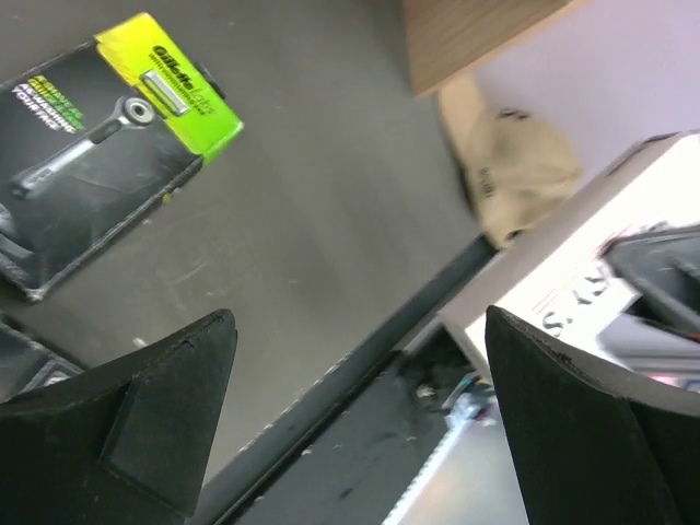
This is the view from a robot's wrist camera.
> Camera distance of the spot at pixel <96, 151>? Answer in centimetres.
26.2 centimetres from the camera.
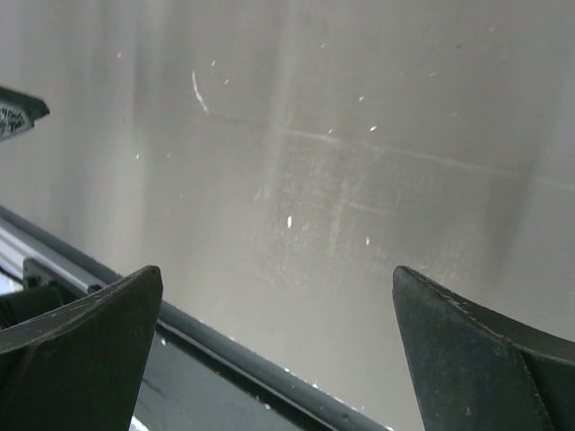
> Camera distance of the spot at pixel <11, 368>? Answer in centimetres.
6.6 centimetres from the camera.
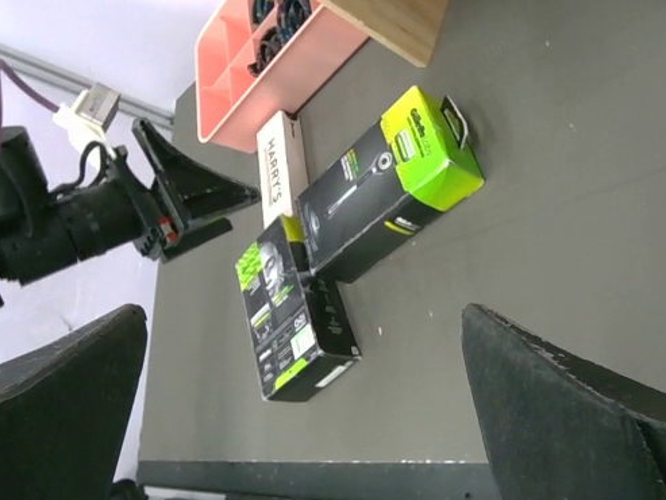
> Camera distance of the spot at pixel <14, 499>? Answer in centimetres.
8.2 centimetres from the camera.
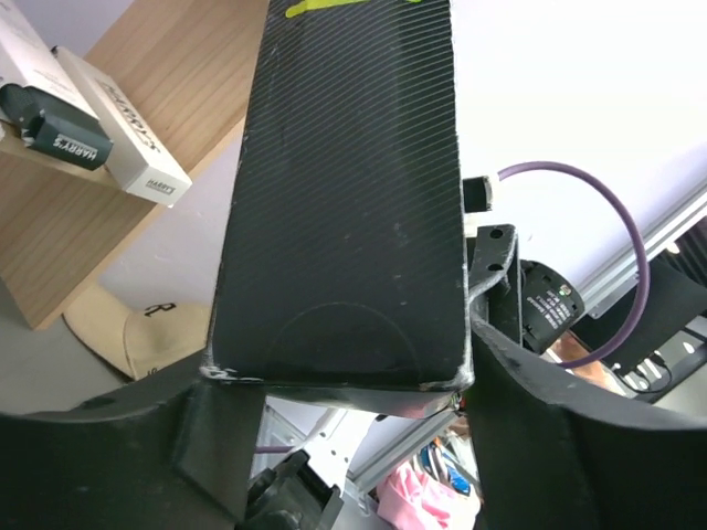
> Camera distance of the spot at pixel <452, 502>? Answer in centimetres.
85.6 centimetres from the camera.
